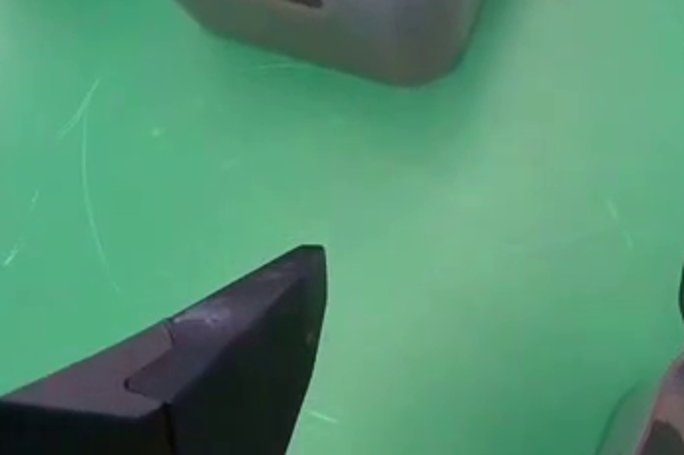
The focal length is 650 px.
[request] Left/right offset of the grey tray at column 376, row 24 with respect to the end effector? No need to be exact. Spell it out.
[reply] left: twenty-nine millimetres
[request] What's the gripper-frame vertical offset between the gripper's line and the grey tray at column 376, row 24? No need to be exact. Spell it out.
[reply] up: twenty-nine millimetres
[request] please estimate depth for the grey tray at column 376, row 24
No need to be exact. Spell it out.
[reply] two hundred seven millimetres
